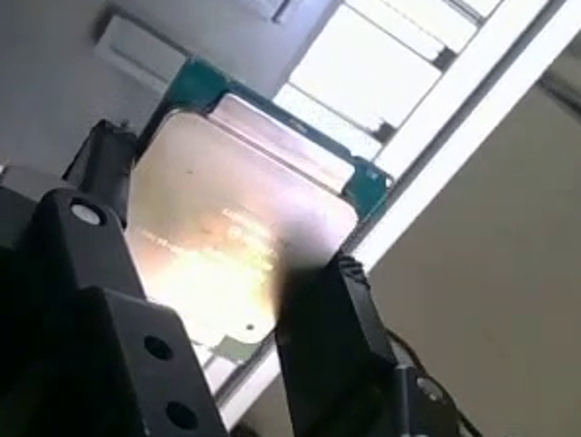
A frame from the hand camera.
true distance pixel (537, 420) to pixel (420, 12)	141 centimeters
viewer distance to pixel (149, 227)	13 centimeters
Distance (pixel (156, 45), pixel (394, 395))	22 centimeters
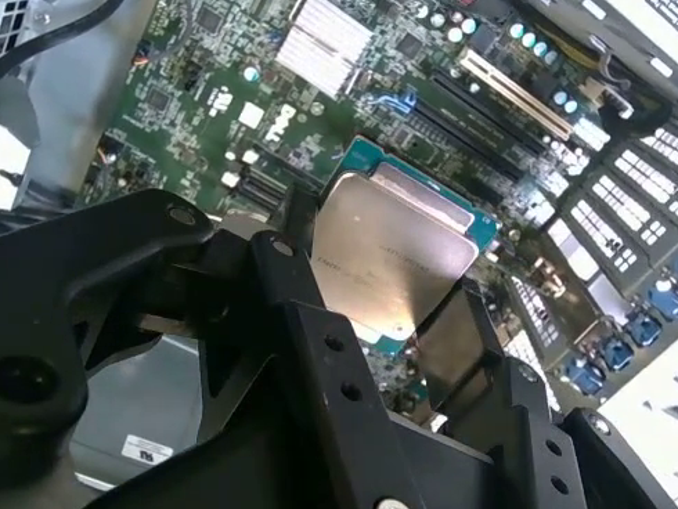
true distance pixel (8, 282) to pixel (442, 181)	32 centimeters
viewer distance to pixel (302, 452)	7 centimeters
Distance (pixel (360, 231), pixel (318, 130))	24 centimeters
